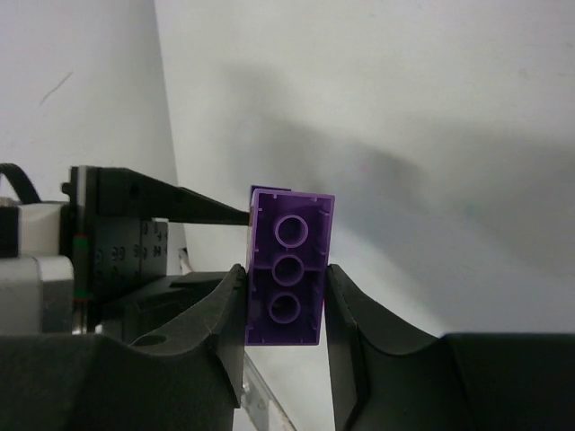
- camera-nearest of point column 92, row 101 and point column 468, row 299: Point column 468, row 299
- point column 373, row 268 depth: 23 centimeters
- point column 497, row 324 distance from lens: 16 centimeters
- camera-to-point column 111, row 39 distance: 59 centimeters
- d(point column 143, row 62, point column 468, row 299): 66 centimeters
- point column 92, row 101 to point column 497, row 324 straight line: 68 centimeters
